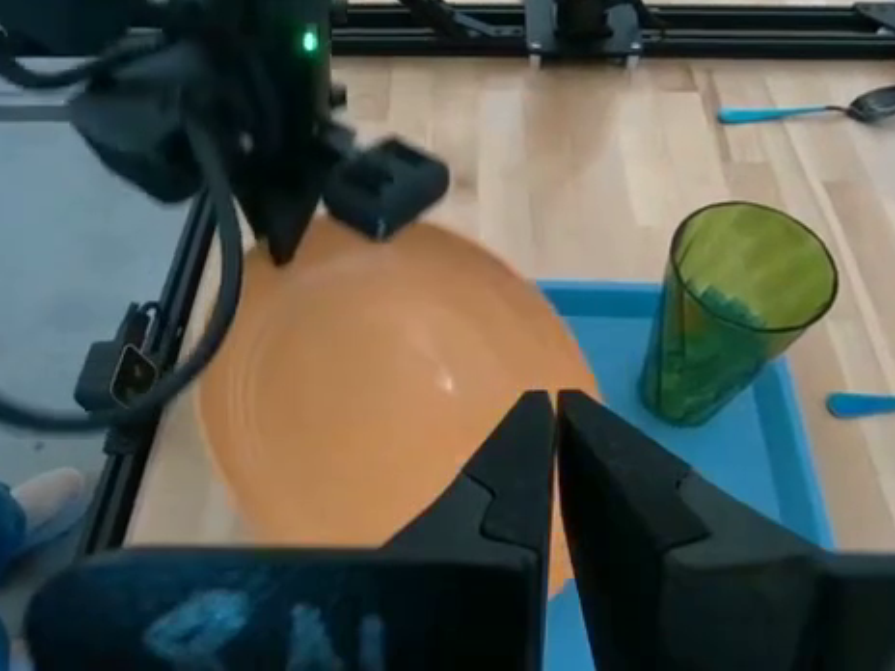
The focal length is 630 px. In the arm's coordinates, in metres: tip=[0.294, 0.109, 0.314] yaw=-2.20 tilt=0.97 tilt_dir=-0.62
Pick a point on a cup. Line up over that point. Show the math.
Cup: at (749, 282)
Spot straight below the gripper: (507, 666)
Offset right in the image ≈ 0.154 m
Offset up in the image ≈ 0.203 m
Image right, in the arm's axes = (cos(yaw), sin(yaw)) = (cos(-2.20), sin(-2.20)) = (-0.589, -0.808)
Image up, in the arm's axes = (-sin(yaw), cos(yaw)) = (0.808, -0.589)
Move = offset right * image right + offset up * image up = 0.154 * (-0.589, -0.808) + 0.203 * (0.808, -0.589) = (0.073, -0.244) m
Goal = tip + move = (0.294, 0.109) + (0.073, -0.244) = (0.367, -0.135) m
Length of the move = sqrt(0.073^2 + (-0.244)^2) = 0.255 m
Lined up before moving (within 0.02 m)? 0.255 >= 0.02, so no
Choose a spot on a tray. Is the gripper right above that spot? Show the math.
Tray: at (745, 450)
Spot straight below the gripper: (507, 666)
Offset right in the image ≈ 0.174 m
Offset up in the image ≈ 0.139 m
Image right, in the arm's axes = (cos(yaw), sin(yaw)) = (cos(-2.20), sin(-2.20)) = (-0.589, -0.808)
Image up, in the arm's axes = (-sin(yaw), cos(yaw)) = (0.808, -0.589)
Move = offset right * image right + offset up * image up = 0.174 * (-0.589, -0.808) + 0.139 * (0.808, -0.589) = (0.010, -0.222) m
Goal = tip + move = (0.294, 0.109) + (0.010, -0.222) = (0.304, -0.113) m
Length of the move = sqrt(0.010^2 + (-0.222)^2) = 0.222 m
Lined up (within 0.02 m)? 0.222 >= 0.02, so no
